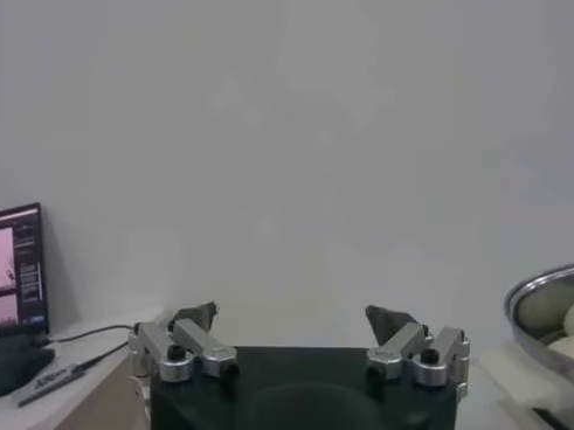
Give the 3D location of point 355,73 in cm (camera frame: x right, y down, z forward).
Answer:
(12.1, -25.1, 68.9)

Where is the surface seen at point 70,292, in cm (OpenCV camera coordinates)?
(-44.0, 15.8, 76.5)

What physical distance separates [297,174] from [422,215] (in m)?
0.233

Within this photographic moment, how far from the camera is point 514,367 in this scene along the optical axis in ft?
1.125

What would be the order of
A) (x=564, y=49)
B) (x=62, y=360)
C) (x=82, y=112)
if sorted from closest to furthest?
(x=62, y=360) → (x=564, y=49) → (x=82, y=112)

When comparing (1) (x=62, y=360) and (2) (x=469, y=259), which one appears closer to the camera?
(1) (x=62, y=360)

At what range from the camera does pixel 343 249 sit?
2.307 feet

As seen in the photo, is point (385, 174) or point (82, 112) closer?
point (385, 174)

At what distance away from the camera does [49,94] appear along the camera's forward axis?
752mm

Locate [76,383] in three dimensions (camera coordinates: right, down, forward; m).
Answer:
(-0.271, 0.217, 0.481)

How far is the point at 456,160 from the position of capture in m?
0.676

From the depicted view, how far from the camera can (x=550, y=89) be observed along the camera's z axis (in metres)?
0.652

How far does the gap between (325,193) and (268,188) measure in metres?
0.105

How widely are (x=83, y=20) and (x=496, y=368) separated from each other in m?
0.874

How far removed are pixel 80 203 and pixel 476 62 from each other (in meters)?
0.777

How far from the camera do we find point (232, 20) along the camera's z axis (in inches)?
27.94

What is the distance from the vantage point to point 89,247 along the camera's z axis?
757mm

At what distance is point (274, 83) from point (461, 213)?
1.326 feet

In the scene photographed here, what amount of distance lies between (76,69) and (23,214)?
306mm

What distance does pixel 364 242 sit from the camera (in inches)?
27.51

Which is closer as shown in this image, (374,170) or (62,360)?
(62,360)

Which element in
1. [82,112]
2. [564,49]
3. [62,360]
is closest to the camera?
[62,360]

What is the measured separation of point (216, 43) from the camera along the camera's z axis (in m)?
0.714
